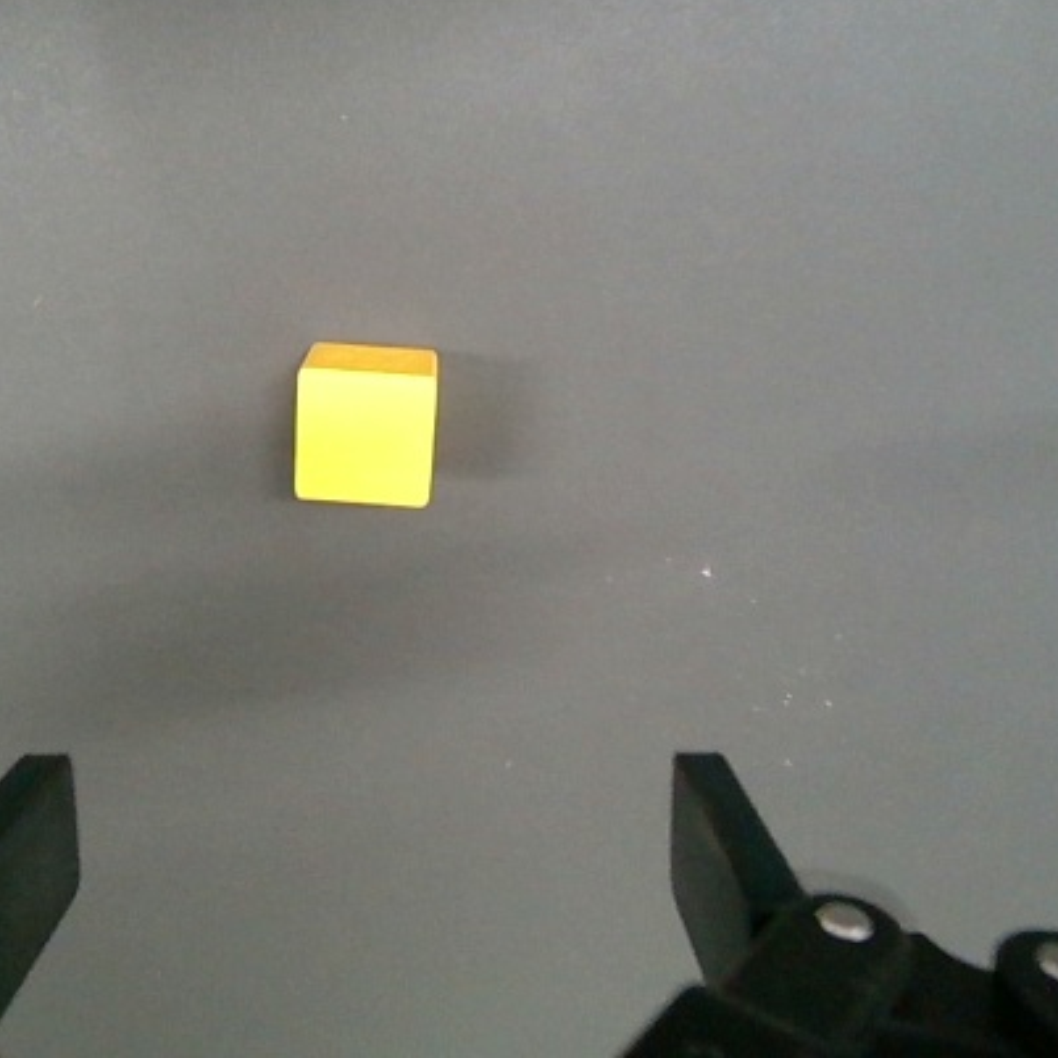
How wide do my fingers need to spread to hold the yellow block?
A grasp on the yellow block requires a jaw opening of about 4.8 cm.
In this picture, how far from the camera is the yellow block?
The camera sees the yellow block at a depth of 36.6 cm.
